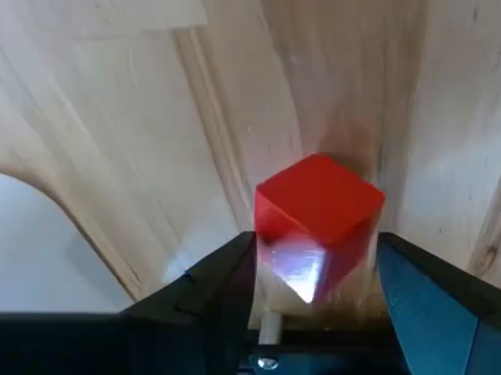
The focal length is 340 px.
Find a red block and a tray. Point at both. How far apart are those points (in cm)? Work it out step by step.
Red block: pixel (318, 225), depth: about 9.1 cm
Tray: pixel (18, 240), depth: about 12.7 cm
Difference across the image: about 11.2 cm
Depth difference = 12.7 - 9.1 = 3.6 cm
Straight-line distance = sqrt(difference across the image^2 + depth difference^2) = sqrt(11.2^2 + 3.6^2) = 11.8 cm
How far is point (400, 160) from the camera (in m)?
0.116
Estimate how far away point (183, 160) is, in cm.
12.2
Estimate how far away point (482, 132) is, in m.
0.106
